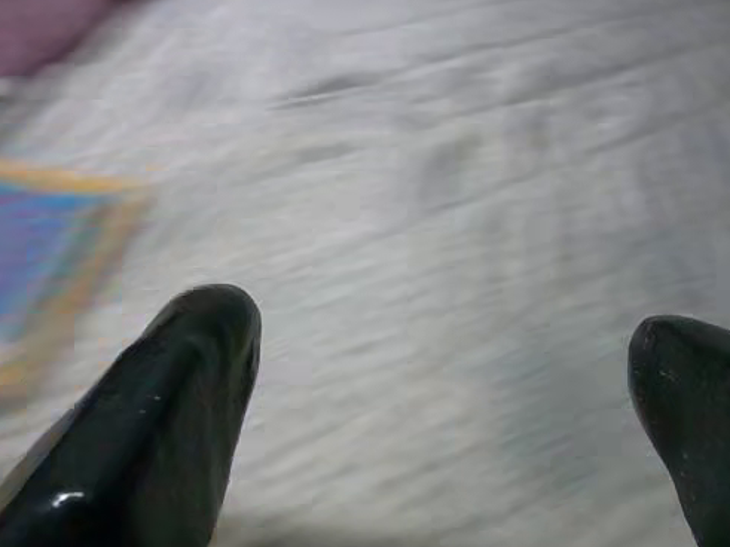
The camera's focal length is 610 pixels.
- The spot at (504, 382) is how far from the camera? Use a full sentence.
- The distance from the camera to the spot at (504, 382) is 0.282 meters.
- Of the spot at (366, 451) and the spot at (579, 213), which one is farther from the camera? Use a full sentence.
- Checking the spot at (579, 213) against the spot at (366, 451), the farther from the camera turns out to be the spot at (579, 213).
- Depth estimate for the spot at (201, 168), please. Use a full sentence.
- The spot at (201, 168) lies at roughly 0.411 meters from the camera.
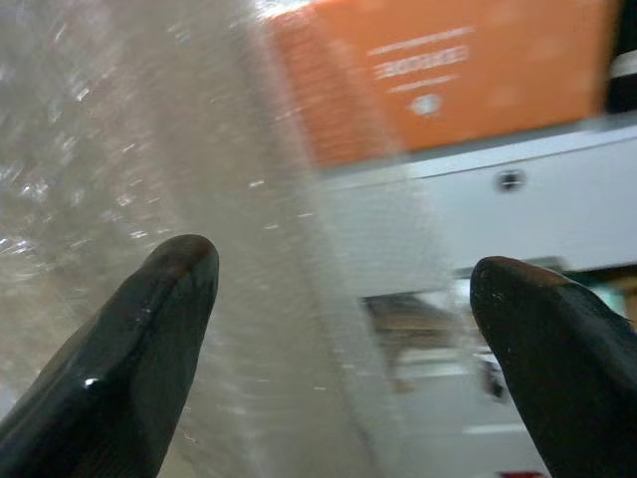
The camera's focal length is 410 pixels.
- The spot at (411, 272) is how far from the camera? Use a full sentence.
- The distance from the camera to the spot at (411, 272) is 0.440 meters.
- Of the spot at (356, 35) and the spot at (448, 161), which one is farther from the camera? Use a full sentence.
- Checking the spot at (448, 161) against the spot at (356, 35), the farther from the camera turns out to be the spot at (448, 161).
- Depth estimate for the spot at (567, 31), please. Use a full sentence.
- The spot at (567, 31) lies at roughly 0.311 meters from the camera.
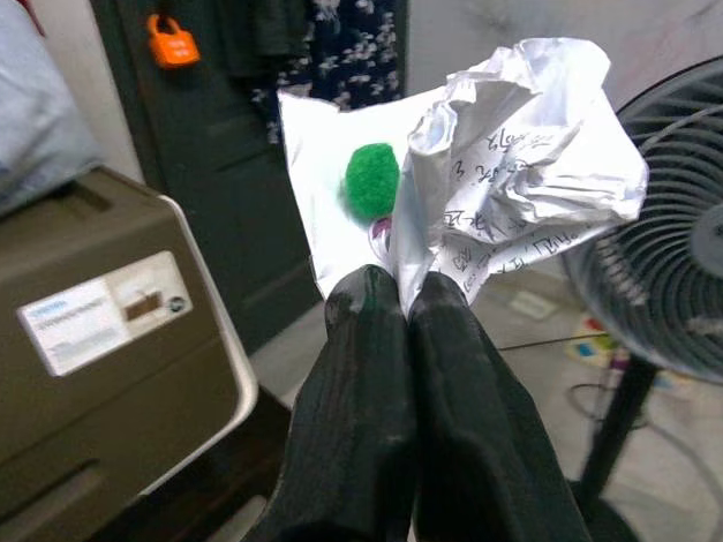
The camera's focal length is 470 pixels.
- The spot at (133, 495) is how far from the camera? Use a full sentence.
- The distance from the camera to the spot at (133, 495) is 0.358 meters.
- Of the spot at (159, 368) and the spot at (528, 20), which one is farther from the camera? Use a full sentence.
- Checking the spot at (528, 20) against the spot at (159, 368), the farther from the camera turns out to be the spot at (528, 20).
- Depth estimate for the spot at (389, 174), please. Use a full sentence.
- The spot at (389, 174) lies at roughly 0.118 meters from the camera.
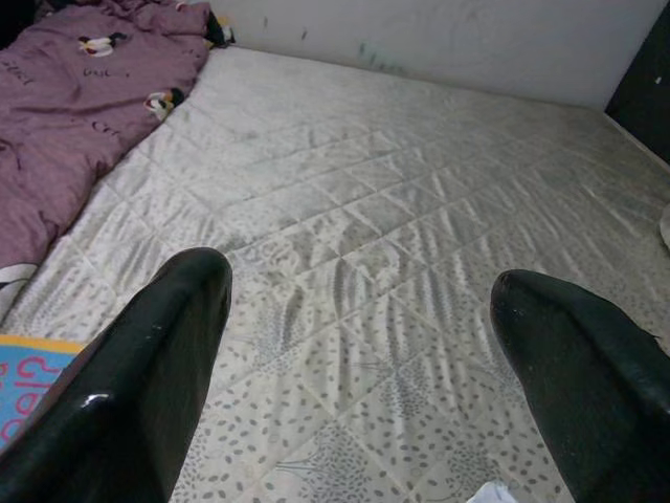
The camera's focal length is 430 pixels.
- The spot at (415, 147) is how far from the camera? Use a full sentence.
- The distance from the camera to the spot at (415, 147) is 0.965 meters.
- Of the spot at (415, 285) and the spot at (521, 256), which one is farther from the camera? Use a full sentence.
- Checking the spot at (521, 256) against the spot at (415, 285), the farther from the camera turns out to be the spot at (521, 256).
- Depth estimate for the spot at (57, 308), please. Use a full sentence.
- The spot at (57, 308) lies at roughly 0.501 meters from the camera.
